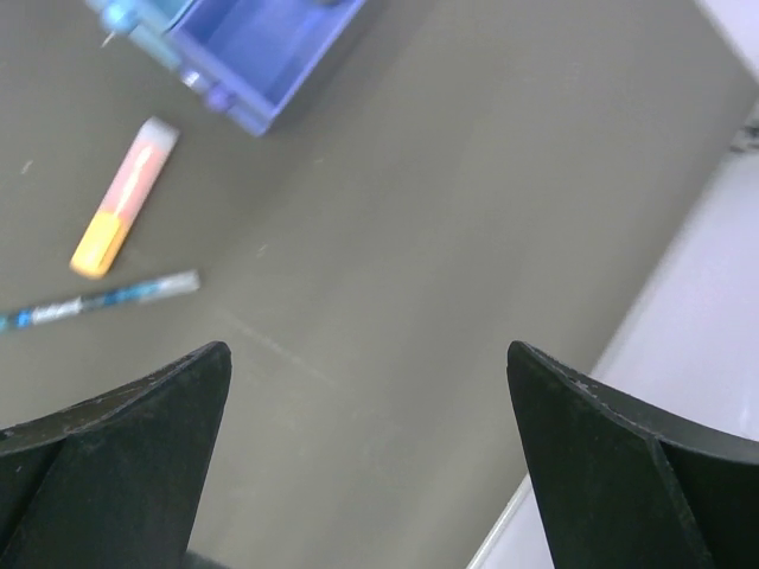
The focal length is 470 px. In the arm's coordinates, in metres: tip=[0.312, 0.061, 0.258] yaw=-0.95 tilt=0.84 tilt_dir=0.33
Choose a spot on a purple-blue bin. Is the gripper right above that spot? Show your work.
Purple-blue bin: pixel (249, 52)
Spot straight below the gripper: (280, 291)
Offset right in the image ≈ -0.023 m
Offset up in the image ≈ 0.183 m
Image right, in the arm's axes = (cos(yaw), sin(yaw)) = (cos(-0.95), sin(-0.95)) = (0.582, -0.813)
Image up, in the arm's axes = (-sin(yaw), cos(yaw)) = (0.813, 0.582)
Move = offset right × image right + offset up × image up = -0.023 × (0.582, -0.813) + 0.183 × (0.813, 0.582) = (0.135, 0.125) m
New position = tip + move = (0.312, 0.061) + (0.135, 0.125) = (0.447, 0.186) m
Distance to move = √(0.135² + 0.125²) = 0.184 m
Lined up (within 0.02 m)? 0.184 ≥ 0.02, so no
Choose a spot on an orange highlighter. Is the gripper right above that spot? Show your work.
Orange highlighter: pixel (103, 237)
Spot straight below the gripper: (280, 291)
Offset right in the image ≈ -0.124 m
Offset up in the image ≈ 0.041 m
Image right, in the arm's axes = (cos(yaw), sin(yaw)) = (cos(-0.95), sin(-0.95)) = (0.582, -0.813)
Image up, in the arm's axes = (-sin(yaw), cos(yaw)) = (0.813, 0.582)
Move = offset right × image right + offset up × image up = -0.124 × (0.582, -0.813) + 0.041 × (0.813, 0.582) = (-0.039, 0.125) m
New position = tip + move = (0.312, 0.061) + (-0.039, 0.125) = (0.273, 0.186) m
Distance to move = √((-0.039)² + 0.125²) = 0.131 m
Lined up (within 0.02 m)? 0.131 ≥ 0.02, so no
